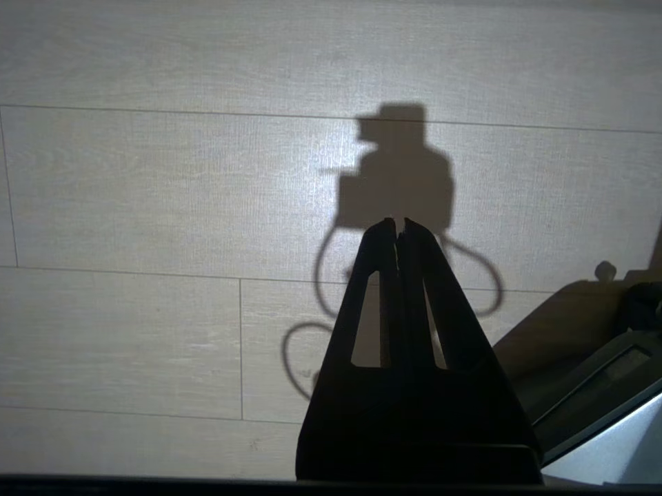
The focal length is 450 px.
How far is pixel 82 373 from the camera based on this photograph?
0.61 m

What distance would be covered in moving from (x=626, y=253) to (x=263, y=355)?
469mm

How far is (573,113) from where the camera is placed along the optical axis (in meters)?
0.50

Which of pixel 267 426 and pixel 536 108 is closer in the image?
pixel 536 108

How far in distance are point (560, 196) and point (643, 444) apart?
29.5cm

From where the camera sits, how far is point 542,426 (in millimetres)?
362

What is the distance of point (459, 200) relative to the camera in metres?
0.53

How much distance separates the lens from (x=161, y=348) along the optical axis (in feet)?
1.95

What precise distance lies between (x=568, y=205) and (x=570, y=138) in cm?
7.8

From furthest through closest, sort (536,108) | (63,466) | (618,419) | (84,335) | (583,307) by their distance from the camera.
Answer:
(63,466) > (84,335) > (583,307) > (536,108) > (618,419)

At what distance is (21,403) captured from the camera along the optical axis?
0.63 metres

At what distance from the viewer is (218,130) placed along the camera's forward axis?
535 millimetres

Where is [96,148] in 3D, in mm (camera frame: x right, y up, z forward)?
(-278, 119, 552)

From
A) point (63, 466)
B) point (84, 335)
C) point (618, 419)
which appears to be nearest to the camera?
point (618, 419)

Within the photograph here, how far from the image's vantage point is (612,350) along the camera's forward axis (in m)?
0.37

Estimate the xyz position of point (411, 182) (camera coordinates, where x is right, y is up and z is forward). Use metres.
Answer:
(0.096, 0.077, 0.528)

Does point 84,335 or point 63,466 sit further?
point 63,466

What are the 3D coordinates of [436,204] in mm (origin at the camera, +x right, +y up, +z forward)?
(126, 53, 530)

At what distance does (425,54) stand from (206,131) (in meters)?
0.27

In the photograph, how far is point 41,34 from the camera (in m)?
0.53

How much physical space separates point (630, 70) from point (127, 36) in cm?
57.0

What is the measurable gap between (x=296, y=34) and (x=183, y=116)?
160 millimetres

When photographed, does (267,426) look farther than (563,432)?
Yes
